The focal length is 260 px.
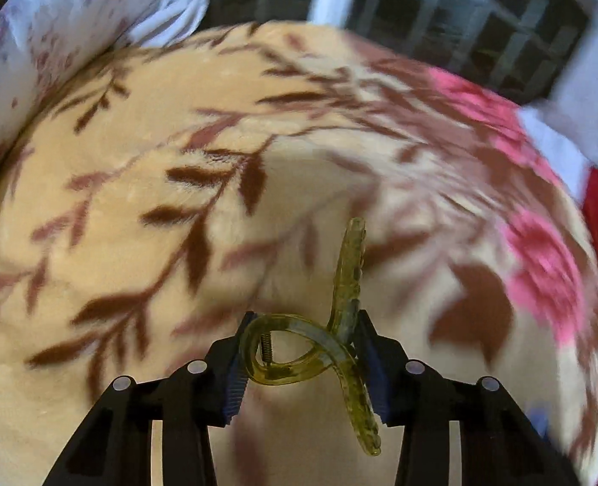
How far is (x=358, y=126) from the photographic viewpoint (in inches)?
9.23

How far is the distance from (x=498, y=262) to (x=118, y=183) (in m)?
0.322

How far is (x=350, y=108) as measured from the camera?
0.249 metres

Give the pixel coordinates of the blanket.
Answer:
[135, 243]

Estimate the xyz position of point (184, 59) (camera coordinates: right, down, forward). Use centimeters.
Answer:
(-15.6, -24.9, 26.5)

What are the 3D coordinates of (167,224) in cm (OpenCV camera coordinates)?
(-8.3, -1.2, 15.0)

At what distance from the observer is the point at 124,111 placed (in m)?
0.205

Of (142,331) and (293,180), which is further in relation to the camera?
(293,180)

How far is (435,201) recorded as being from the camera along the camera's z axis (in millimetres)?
201

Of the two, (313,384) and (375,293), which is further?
(375,293)

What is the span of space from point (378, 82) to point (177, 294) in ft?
1.100

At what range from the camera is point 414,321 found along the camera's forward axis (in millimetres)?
156

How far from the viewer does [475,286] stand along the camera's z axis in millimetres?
173

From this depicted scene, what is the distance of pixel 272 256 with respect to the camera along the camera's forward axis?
157 millimetres

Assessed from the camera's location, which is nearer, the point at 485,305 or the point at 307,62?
the point at 485,305

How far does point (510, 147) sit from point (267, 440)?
18.46 inches

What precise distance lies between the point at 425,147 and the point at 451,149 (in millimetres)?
44

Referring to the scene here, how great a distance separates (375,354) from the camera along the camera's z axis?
84mm
